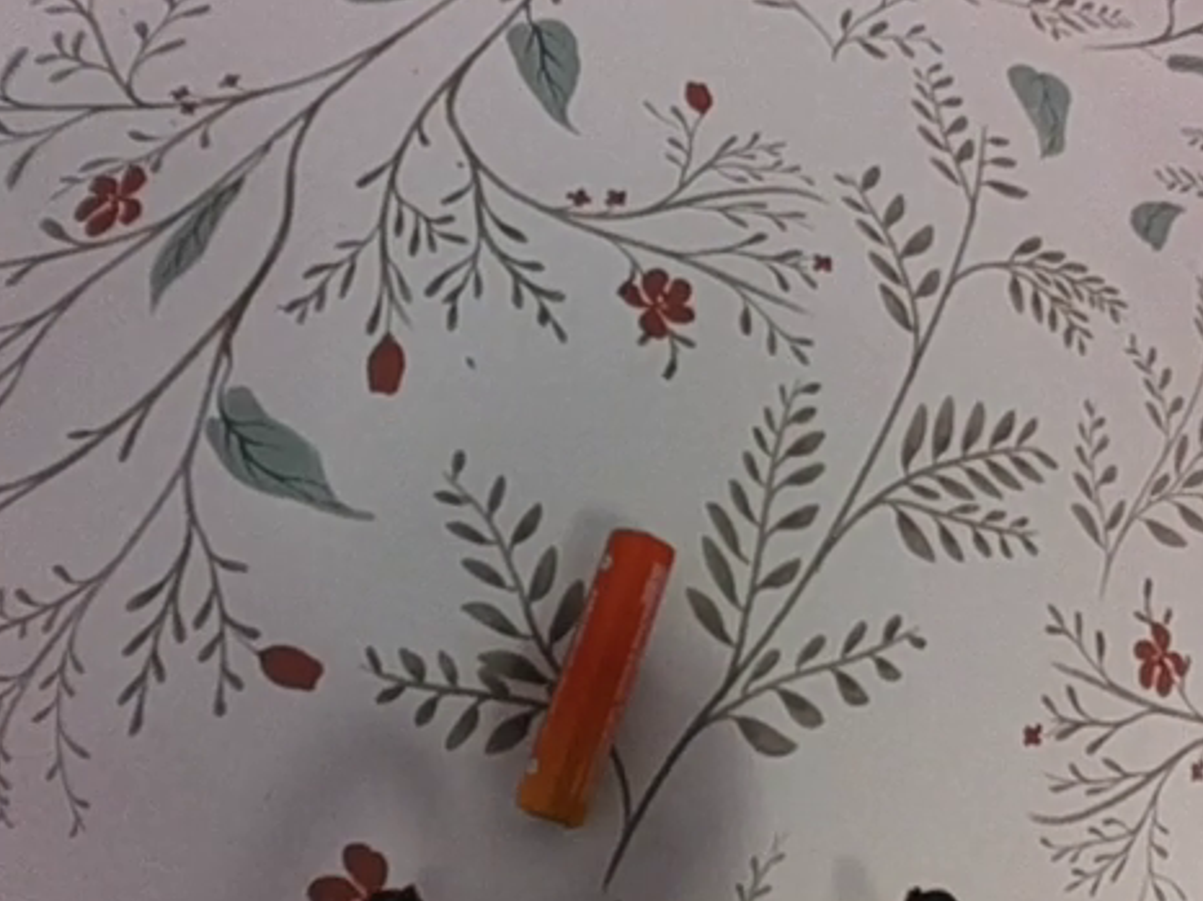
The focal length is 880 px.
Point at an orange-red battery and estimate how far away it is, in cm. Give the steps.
Position in the image: (589, 700)
Opposite edges: (547, 816), (648, 535)
Size in pixels = √((648 - 547)² + (816 - 535)²) = 299 px
Real size ≈ 4.2 cm
Distance = focal length × real size / size in pixels = 880 × 4.2 / 299 = 12.4 cm
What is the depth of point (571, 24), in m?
0.17
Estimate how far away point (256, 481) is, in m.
0.13
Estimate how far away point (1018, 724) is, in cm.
13.6
